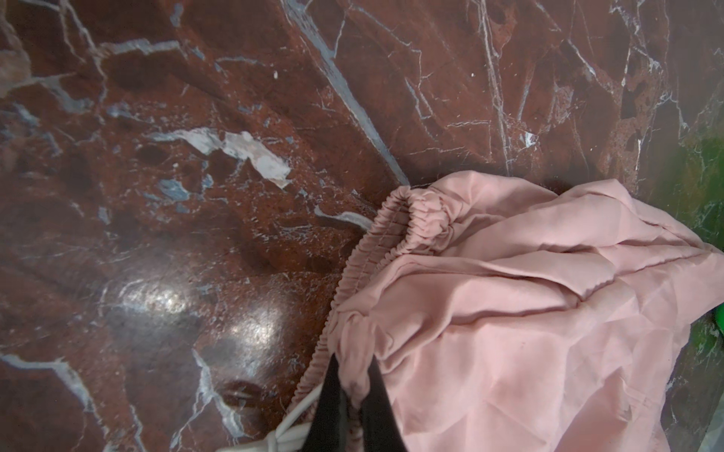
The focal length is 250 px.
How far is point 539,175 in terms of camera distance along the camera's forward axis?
0.193 m

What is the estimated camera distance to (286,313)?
13.5 centimetres

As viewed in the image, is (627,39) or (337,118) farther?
(627,39)

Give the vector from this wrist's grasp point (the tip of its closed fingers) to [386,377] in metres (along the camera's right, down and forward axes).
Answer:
(0.012, 0.011, 0.016)

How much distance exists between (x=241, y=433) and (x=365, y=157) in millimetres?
153

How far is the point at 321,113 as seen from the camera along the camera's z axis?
0.126 meters

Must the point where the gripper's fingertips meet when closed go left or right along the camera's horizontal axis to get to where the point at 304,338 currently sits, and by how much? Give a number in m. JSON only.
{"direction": "left", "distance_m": 0.030}

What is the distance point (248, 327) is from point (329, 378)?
0.067m

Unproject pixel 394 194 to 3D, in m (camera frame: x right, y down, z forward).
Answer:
(0.019, -0.016, 0.142)

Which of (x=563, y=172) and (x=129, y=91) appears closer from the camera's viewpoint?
(x=129, y=91)

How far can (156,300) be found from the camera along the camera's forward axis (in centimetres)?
11.2

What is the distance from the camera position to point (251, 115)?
4.53 inches

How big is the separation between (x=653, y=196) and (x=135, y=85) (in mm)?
428

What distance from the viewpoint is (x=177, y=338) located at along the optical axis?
0.385 feet

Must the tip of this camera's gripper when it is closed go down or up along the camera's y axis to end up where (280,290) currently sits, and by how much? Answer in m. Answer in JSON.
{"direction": "up", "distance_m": 0.019}

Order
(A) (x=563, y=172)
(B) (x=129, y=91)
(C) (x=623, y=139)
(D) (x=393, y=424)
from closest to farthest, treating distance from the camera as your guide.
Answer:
(D) (x=393, y=424), (B) (x=129, y=91), (A) (x=563, y=172), (C) (x=623, y=139)

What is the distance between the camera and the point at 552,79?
7.22 inches

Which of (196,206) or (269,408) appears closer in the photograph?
(196,206)

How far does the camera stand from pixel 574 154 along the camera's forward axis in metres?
0.206

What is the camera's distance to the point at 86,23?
91 millimetres

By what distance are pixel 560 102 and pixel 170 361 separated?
0.947 ft

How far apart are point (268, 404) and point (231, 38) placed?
0.169m

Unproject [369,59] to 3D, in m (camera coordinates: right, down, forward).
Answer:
(0.005, -0.080, 0.131)

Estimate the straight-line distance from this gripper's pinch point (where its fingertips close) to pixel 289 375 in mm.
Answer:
66

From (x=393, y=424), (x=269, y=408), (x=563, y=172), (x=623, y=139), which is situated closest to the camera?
(x=393, y=424)

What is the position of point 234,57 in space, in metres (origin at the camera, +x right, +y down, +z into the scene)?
(-0.055, -0.068, 0.109)

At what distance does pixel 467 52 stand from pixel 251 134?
0.134 metres
